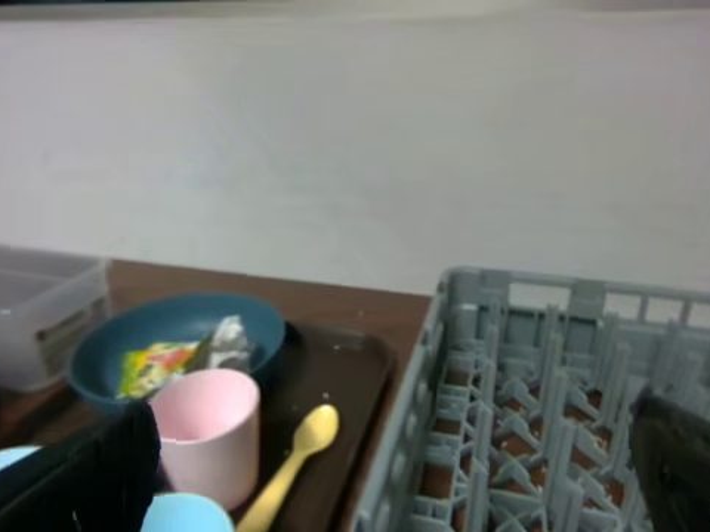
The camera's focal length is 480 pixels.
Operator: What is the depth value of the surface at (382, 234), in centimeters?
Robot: Depth: 65 cm.
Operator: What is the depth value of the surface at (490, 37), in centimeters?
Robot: Depth: 52 cm.
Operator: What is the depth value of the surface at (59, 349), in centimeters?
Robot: Depth: 50 cm.
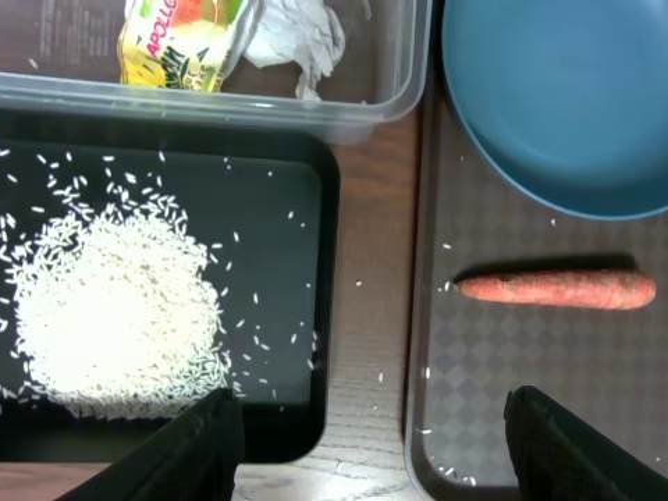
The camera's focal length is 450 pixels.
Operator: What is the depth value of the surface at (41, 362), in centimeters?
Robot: Depth: 29 cm.
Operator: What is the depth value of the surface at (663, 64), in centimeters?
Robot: Depth: 29 cm.
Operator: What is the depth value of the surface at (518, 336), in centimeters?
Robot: Depth: 30 cm.
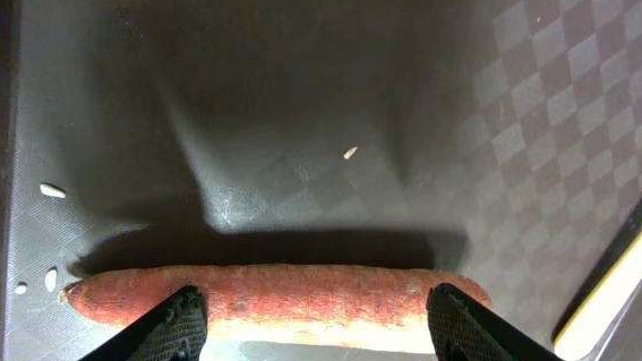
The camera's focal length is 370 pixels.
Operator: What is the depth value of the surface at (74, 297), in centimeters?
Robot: Depth: 9 cm.
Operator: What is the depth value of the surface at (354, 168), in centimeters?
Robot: Depth: 11 cm.
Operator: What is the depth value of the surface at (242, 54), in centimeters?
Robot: Depth: 9 cm.
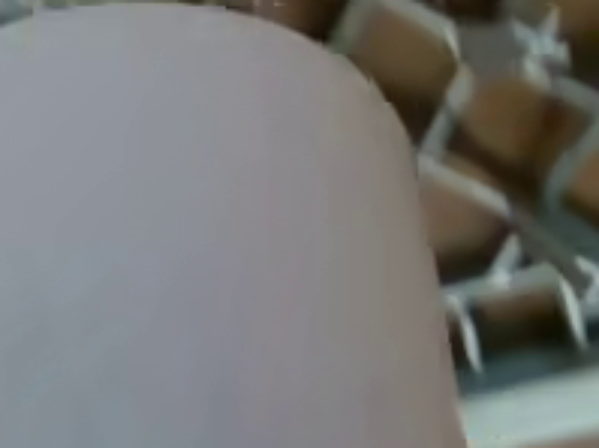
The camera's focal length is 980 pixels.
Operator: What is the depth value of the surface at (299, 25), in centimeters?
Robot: Depth: 31 cm.
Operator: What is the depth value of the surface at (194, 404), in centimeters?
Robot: Depth: 8 cm.
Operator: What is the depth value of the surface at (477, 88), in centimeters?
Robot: Depth: 31 cm.
